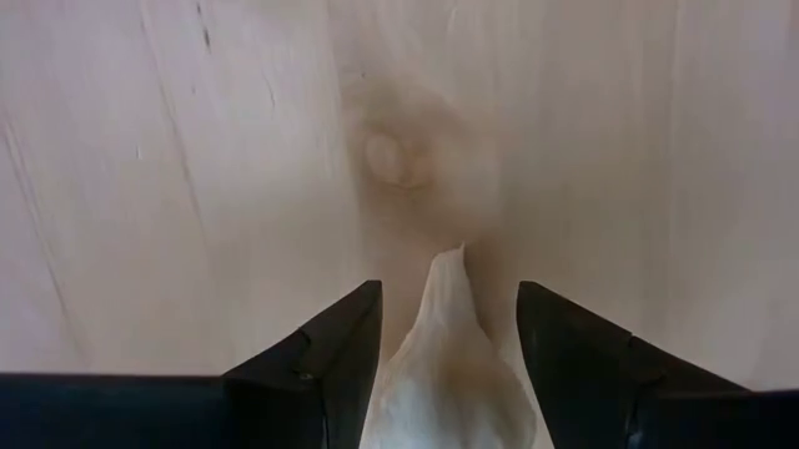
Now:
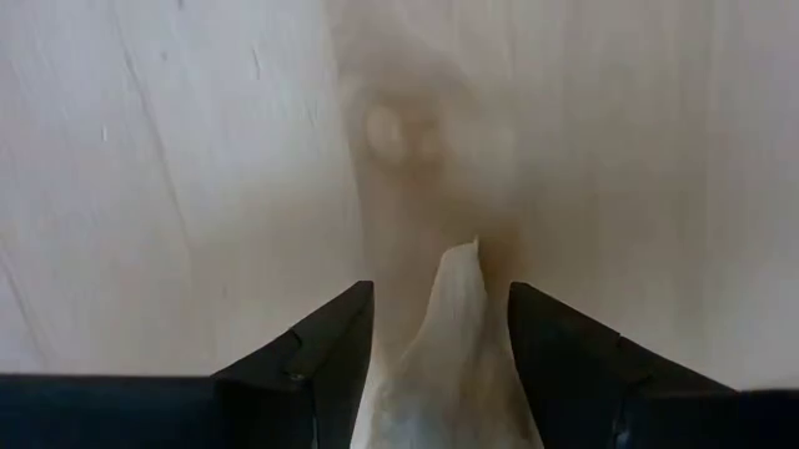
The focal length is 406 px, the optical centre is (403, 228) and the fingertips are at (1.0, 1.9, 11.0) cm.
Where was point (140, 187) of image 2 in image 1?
[168, 201]
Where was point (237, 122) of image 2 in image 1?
[254, 146]
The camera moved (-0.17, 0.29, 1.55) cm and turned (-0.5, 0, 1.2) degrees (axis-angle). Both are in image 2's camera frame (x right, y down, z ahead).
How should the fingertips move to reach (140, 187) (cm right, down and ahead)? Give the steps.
In image 1: (168, 201)
Lens distortion: small
With the camera's turn undone = (168, 201) rotated by (0.5, 0, -1.2) degrees = (167, 202)
Shift in x = 167 - 140 = 27 px
Pixels from centre = 167 - 403 = -236 px
Depth = (focal length * move right - pixels from centre * move ahead) / shift = (406 * (-0.17) - (-236) * 1.55) / 27 = (-69.02 - (-365.8)) / 27 = 296.78 / 27 = 11.0 cm
Right of the camera = (x - centre x) * depth / focal length = (140 - 403) * 11.0 / 406 = -7.1 cm
Down from the camera = (y - centre y) * depth / focal length = (187 - 228) * 11.0 / 406 = -1.1 cm
From the fingertips = (right, down, depth) - fingertips = (-7.1, -1.1, 11.0) - (1.0, 1.9, 11.0) = (-8.1, -3.0, 0.0) cm
If I closed now, would that point be between the fingertips? no
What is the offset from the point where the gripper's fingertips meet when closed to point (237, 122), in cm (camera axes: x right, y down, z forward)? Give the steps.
In image 1: (254, 146)
Lens distortion: small
With the camera's turn undone = (254, 146) rotated by (0.5, 0, -1.2) degrees = (252, 145)
Shift in y = 145 - 122 = 23 px
Pixels from centre = 145 - 228 = -83 px
Depth = (focal length * move down - pixels from centre * move ahead) / shift = (406 * 0.29 - (-83) * 1.55) / 23 = (117.74 - (-128.65)) / 23 = 246.39 / 23 = 10.7 cm
Right of the camera = (x - centre x) * depth / focal length = (237 - 403) * 10.7 / 406 = -4.4 cm
Down from the camera = (y - centre y) * depth / focal length = (122 - 228) * 10.7 / 406 = -2.8 cm
From the fingertips = (right, down, depth) - fingertips = (-4.4, -2.8, 10.7) - (1.0, 1.9, 11.0) = (-5.4, -4.7, -0.3) cm
If I closed now, would that point be between the fingertips? no
